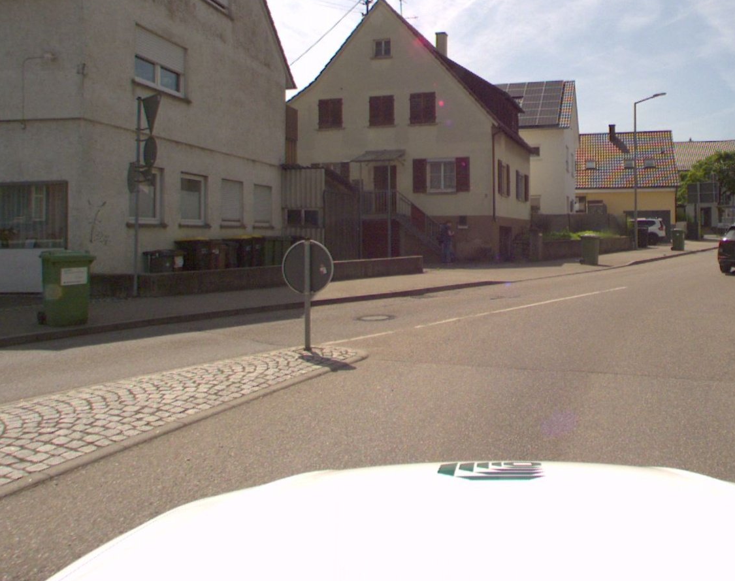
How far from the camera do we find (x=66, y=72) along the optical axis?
12986 millimetres

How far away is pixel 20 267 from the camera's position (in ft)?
44.6

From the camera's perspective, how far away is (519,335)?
8.05 meters

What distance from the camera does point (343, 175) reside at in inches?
1030

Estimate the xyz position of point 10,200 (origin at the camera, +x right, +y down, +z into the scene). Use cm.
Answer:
(-692, -184, 1406)

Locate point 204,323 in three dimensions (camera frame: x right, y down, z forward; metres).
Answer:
(-2.43, 0.47, 10.74)

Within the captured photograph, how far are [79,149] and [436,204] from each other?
14.2m

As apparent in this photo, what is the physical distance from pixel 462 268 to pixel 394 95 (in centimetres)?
857

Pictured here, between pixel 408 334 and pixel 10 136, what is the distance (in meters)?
9.55

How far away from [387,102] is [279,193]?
264 inches

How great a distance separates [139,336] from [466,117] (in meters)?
17.5

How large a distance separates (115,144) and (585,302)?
1004cm

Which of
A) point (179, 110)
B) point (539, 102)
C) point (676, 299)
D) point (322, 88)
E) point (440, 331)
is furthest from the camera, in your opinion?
point (539, 102)

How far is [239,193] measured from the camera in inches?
754

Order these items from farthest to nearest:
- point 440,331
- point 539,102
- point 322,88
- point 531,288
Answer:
point 539,102
point 322,88
point 531,288
point 440,331

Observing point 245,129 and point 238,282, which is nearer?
point 238,282

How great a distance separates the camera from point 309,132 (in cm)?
2672

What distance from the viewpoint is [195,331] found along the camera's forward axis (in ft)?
32.6

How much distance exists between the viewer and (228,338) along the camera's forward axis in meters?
8.99

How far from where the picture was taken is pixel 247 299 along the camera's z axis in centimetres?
1265

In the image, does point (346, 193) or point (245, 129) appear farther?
point (346, 193)

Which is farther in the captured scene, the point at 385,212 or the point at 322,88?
the point at 322,88

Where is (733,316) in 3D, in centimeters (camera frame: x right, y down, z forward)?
(563, 44, 899)
